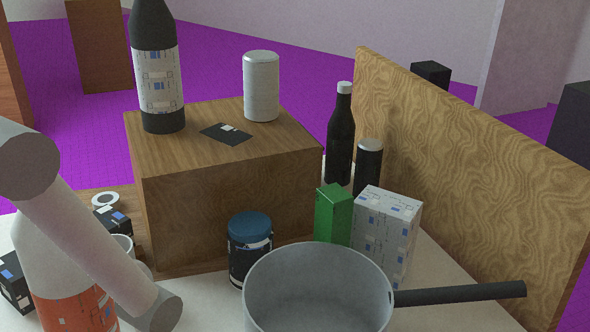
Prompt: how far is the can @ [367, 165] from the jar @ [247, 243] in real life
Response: approximately 33.8 cm

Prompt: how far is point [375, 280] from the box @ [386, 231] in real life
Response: approximately 9.0 cm

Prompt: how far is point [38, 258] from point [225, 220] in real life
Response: approximately 33.5 cm

